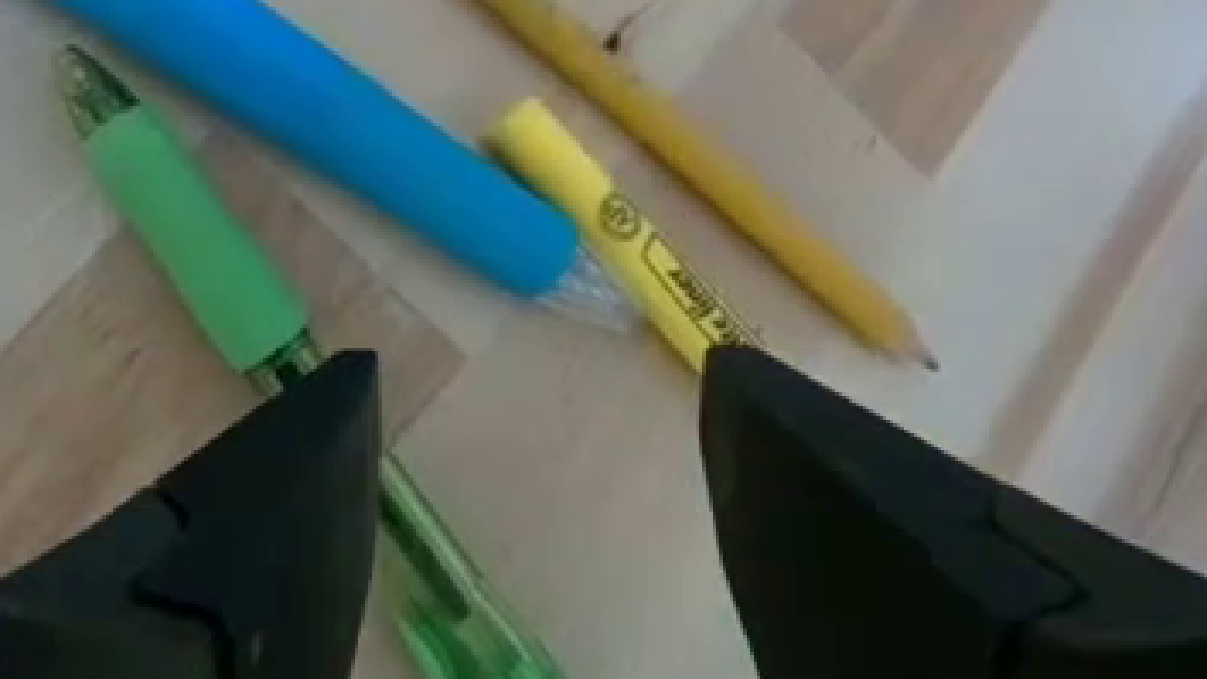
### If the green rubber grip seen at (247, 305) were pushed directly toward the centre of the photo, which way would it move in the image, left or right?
right

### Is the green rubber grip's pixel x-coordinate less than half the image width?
yes

